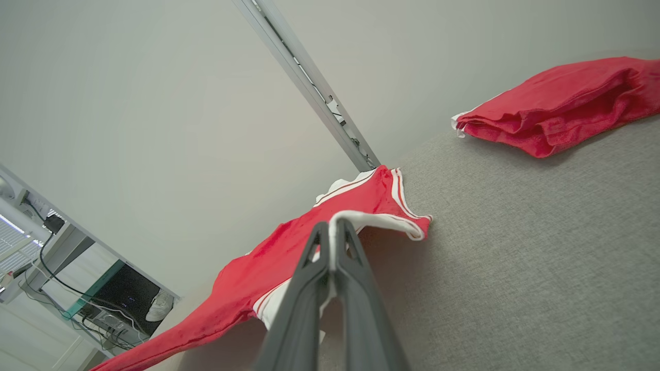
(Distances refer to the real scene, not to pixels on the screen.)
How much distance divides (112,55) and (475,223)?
2.857 ft

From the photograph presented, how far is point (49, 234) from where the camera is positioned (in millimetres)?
1011

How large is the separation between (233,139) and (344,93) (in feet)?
1.113

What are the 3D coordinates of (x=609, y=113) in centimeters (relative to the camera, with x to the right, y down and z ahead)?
(24.3, -6.3, 20.7)

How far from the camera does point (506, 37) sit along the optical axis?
0.565 meters

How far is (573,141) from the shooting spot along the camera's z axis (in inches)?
8.29

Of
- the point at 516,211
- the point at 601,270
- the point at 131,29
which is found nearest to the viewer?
the point at 601,270

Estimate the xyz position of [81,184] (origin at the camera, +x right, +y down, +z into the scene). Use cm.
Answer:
(-80.9, -0.4, 79.7)

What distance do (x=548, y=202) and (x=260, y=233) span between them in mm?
802

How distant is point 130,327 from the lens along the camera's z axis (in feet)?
4.079

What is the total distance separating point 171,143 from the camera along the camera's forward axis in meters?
0.732

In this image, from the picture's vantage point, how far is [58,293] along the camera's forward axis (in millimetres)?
1164

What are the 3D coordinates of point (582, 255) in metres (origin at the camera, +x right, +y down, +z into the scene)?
(0.162, 0.045, 0.156)

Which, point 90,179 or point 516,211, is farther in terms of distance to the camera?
point 90,179

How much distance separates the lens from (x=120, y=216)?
2.800 feet

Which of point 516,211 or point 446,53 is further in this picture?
point 446,53

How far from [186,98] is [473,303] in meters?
0.764

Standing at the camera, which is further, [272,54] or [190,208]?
[190,208]

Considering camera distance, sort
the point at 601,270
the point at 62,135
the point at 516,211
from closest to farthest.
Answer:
the point at 601,270
the point at 516,211
the point at 62,135

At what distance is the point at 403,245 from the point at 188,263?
94.4cm

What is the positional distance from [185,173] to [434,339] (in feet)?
2.638

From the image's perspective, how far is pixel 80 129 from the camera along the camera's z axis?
0.712 metres

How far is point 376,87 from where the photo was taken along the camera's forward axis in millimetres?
647
